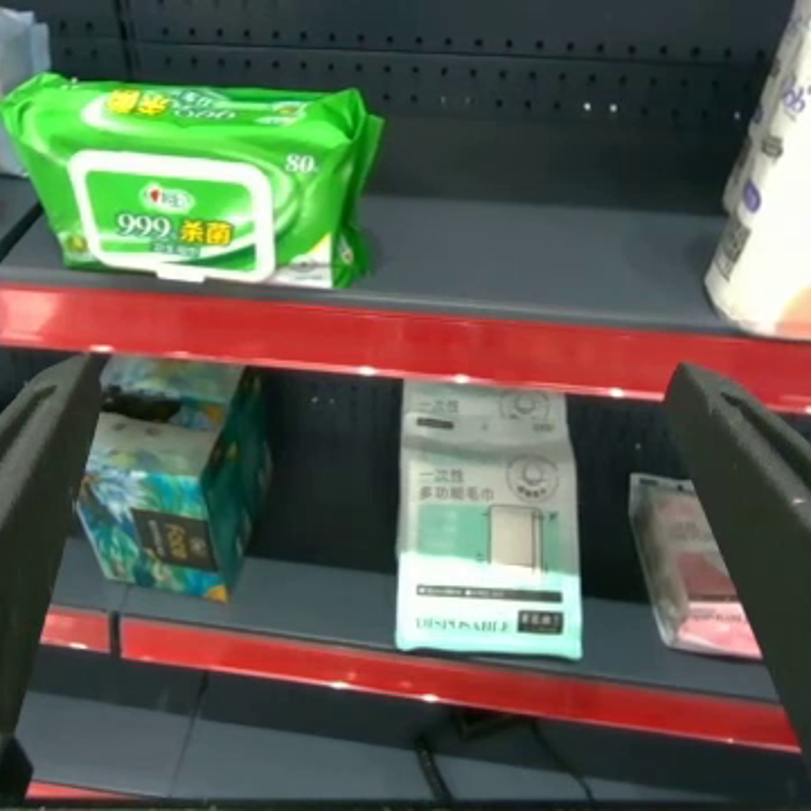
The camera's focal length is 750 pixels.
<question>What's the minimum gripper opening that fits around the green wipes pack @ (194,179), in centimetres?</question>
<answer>~10.3 centimetres</answer>
